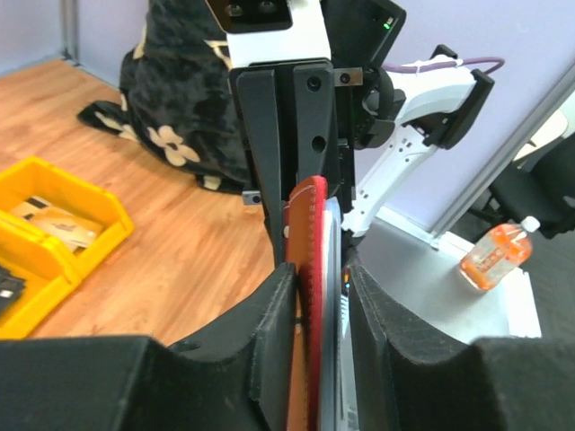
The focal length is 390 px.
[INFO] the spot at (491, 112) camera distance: 75.8 cm
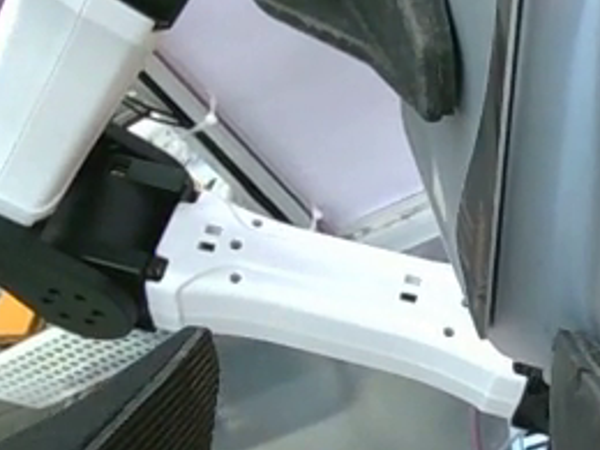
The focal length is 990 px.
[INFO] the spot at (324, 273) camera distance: 49.9 cm
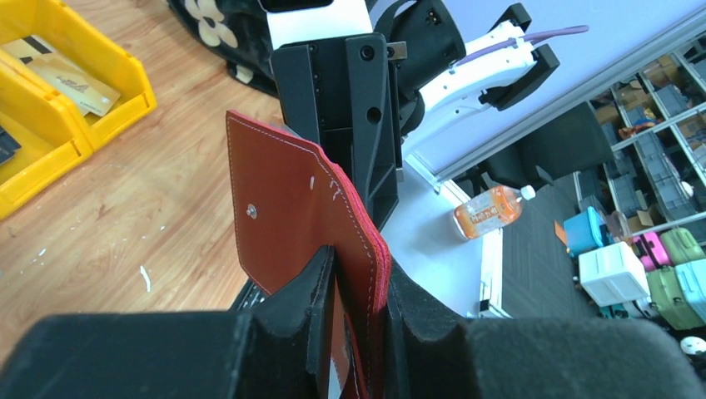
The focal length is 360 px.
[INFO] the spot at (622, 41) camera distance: 66.1 cm
